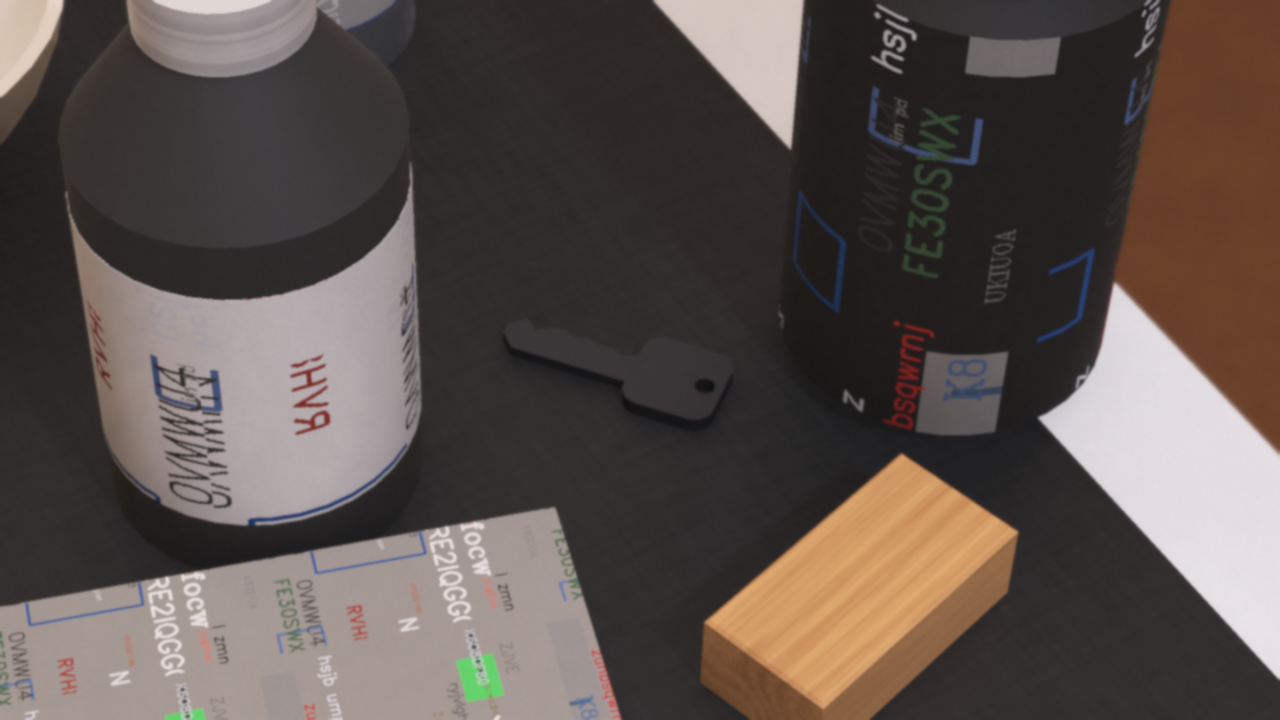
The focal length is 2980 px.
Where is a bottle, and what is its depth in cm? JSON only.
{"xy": [247, 278], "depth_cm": 48.4}
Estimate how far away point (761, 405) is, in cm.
57.2
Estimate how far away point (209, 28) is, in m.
0.464
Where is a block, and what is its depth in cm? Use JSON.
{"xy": [859, 602], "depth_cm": 51.6}
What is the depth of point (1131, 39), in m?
0.500
